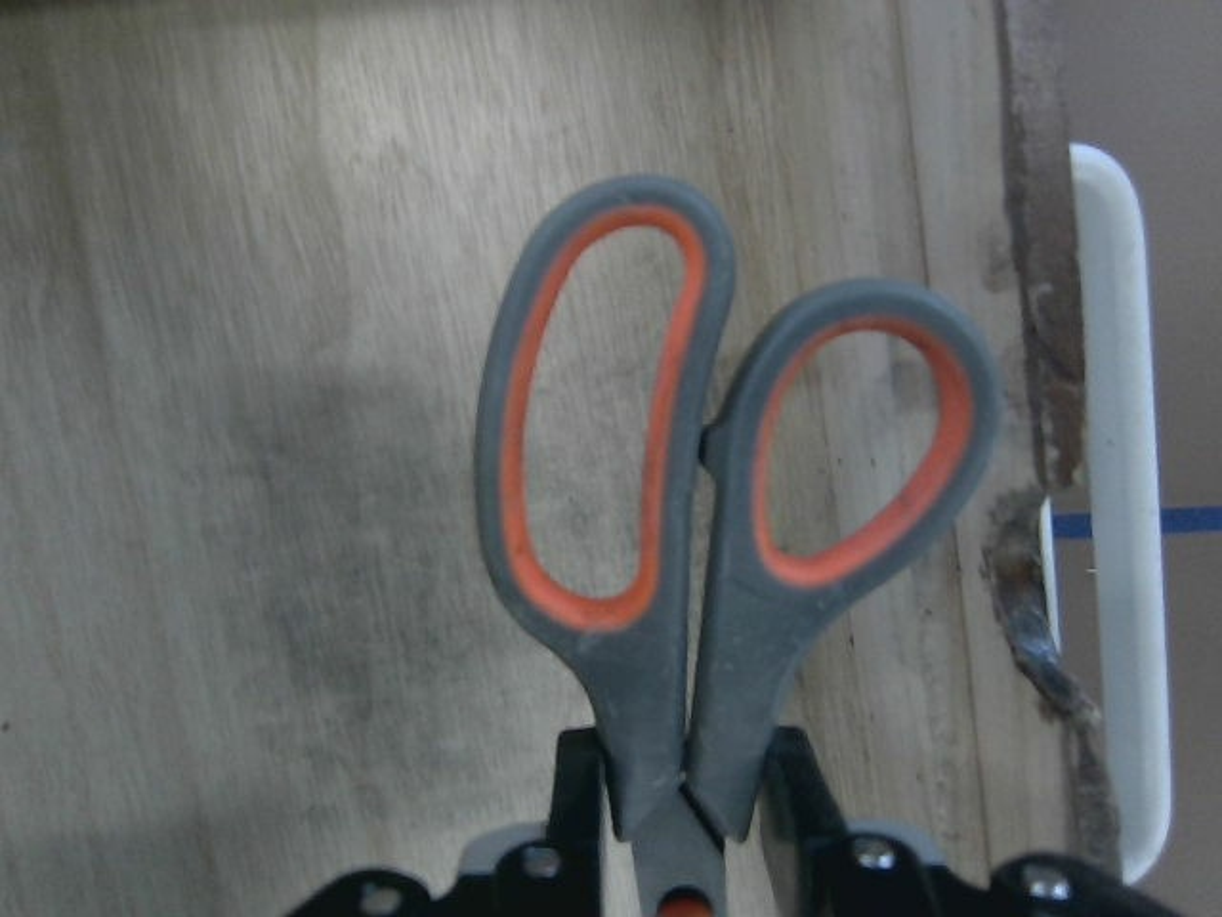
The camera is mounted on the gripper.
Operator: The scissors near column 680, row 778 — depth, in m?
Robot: 0.143 m
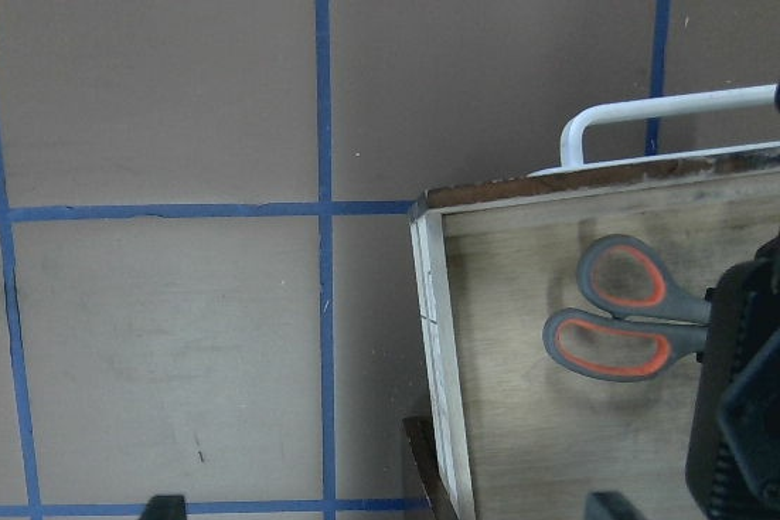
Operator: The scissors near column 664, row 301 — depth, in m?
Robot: 0.382 m
